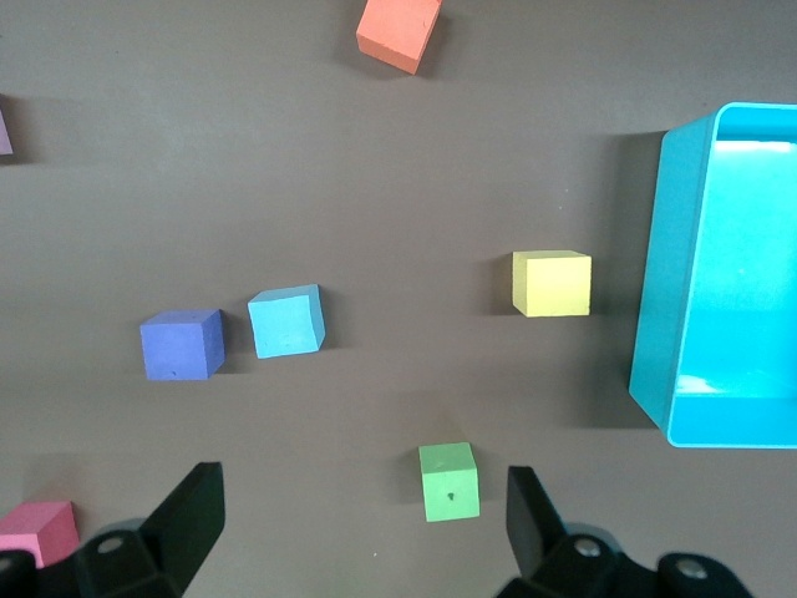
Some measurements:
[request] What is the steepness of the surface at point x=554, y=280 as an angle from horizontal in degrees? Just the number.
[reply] 2
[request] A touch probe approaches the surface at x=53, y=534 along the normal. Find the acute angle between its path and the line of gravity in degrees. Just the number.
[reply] 89
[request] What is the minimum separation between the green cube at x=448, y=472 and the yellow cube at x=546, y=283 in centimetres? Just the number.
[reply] 17.2
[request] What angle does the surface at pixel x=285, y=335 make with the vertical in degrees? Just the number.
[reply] 88
